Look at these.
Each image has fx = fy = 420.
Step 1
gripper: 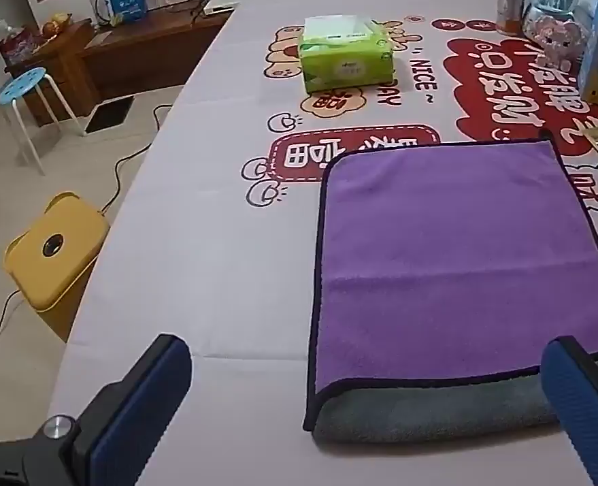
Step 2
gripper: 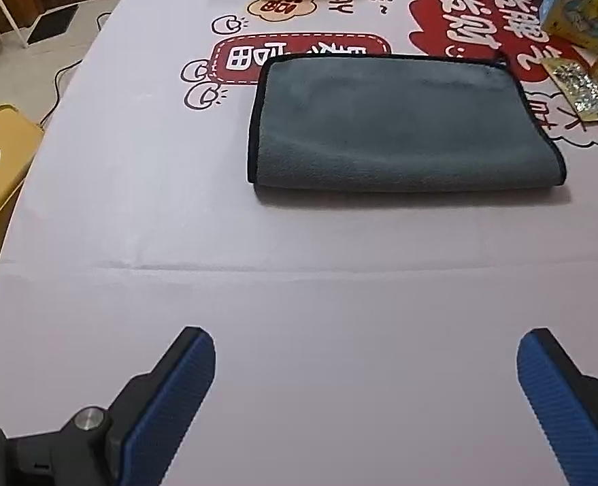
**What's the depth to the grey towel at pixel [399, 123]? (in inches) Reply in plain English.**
The grey towel at pixel [399, 123] sits about 15.4 inches away.

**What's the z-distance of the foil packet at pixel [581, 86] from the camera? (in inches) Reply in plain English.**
I'd say 16.6 inches.

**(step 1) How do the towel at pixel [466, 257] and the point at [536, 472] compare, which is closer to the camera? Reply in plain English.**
Closer: the point at [536, 472]

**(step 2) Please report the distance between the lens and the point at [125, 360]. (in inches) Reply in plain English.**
That's 12.3 inches.

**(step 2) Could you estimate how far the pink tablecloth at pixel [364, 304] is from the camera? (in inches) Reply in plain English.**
It's roughly 12.8 inches from the lens.

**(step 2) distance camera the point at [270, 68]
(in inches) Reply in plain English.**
I'd estimate 16.8 inches.

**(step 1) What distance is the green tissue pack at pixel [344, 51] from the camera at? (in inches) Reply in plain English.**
Depth: 21.6 inches.

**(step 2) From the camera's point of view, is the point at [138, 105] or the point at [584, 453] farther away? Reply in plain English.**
The farther one is the point at [138, 105].

